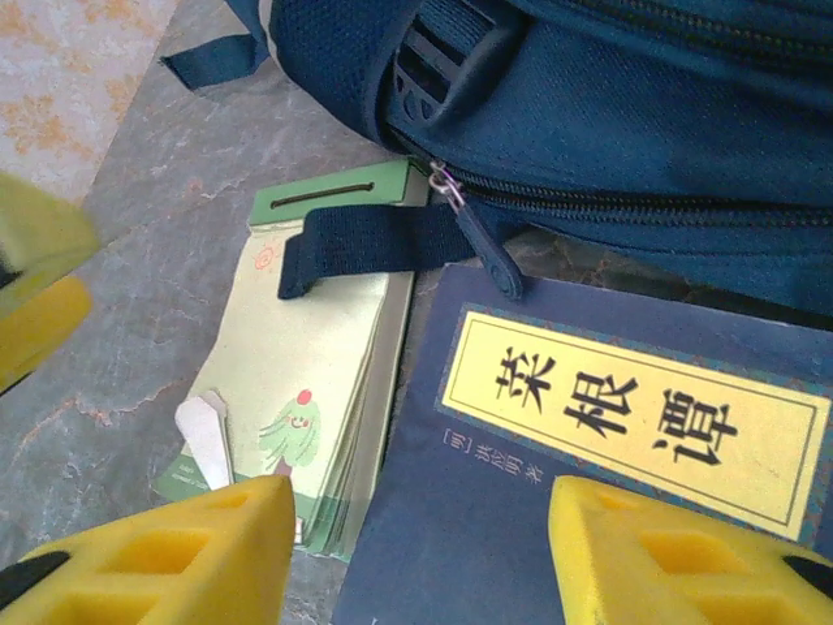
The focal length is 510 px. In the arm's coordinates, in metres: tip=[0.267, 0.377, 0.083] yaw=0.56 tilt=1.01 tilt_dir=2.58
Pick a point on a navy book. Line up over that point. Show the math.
Navy book: at (586, 456)
Where the gripper would land: (539, 508)
Error right in the image: about 0.015 m
Error up in the image: about 0.012 m
Image right, in the arm's axes = (cos(yaw), sin(yaw)) = (cos(0.56), sin(0.56)) = (0.847, 0.531)
Image up, in the arm's axes = (-sin(yaw), cos(yaw)) = (-0.531, 0.847)
Move = error right * image right + error up * image up = 0.015 * (0.847, 0.531) + 0.012 * (-0.531, 0.847) = (0.006, 0.018) m
Goal = tip + move = (0.267, 0.377) + (0.006, 0.018) = (0.273, 0.395) m
Length of the move = sqrt(0.006^2 + 0.018^2) = 0.019 m
Lined up before the move (within 0.02 m)? 0.019 < 0.02, so yes
